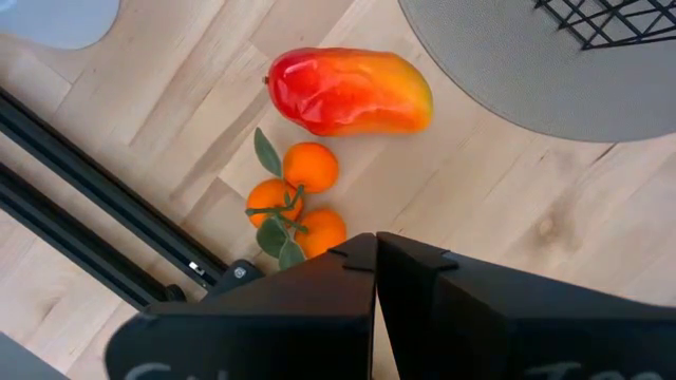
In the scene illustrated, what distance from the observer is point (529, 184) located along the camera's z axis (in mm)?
292

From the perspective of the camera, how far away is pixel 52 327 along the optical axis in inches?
12.62

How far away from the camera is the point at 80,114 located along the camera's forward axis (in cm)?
29.1

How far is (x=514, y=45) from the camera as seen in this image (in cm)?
27.5

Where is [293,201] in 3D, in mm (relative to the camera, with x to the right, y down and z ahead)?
(-36, 6, 257)

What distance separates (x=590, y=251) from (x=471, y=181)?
127 millimetres

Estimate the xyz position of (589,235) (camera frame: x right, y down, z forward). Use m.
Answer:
(0.219, 0.038, 0.298)

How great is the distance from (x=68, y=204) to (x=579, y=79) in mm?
453

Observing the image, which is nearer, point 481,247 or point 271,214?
point 271,214

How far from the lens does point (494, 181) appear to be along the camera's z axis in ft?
0.961

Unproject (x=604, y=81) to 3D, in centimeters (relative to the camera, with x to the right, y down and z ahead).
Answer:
(21.6, -9.1, 27.7)

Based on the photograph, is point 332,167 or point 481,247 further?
point 481,247

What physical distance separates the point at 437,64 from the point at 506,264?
0.184m

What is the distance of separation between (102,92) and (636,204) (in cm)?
46.8

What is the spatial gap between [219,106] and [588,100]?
30.7 centimetres

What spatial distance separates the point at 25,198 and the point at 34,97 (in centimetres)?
8.7

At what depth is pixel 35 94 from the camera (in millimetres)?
289

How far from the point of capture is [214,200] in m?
0.298

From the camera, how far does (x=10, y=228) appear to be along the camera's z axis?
31.0cm

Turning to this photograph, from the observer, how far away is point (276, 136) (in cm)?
28.9
